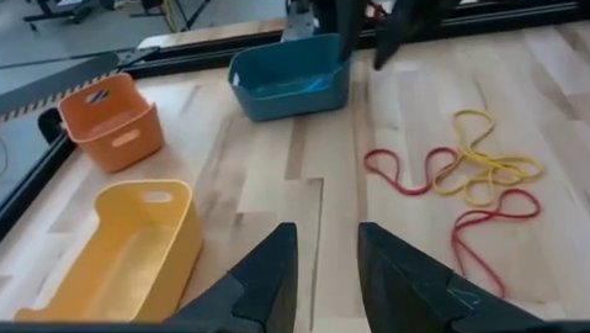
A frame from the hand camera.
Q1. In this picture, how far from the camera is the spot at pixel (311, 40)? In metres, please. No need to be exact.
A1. I'd say 0.53 m.

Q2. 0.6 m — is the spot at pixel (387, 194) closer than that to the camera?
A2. yes

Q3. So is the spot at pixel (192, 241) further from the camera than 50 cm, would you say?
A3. no

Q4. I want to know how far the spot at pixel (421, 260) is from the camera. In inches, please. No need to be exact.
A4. Its depth is about 3 in.

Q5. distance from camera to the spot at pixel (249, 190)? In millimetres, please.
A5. Roughly 425 mm from the viewpoint.

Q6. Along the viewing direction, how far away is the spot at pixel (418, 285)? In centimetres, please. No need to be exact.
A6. 7 cm, roughly.

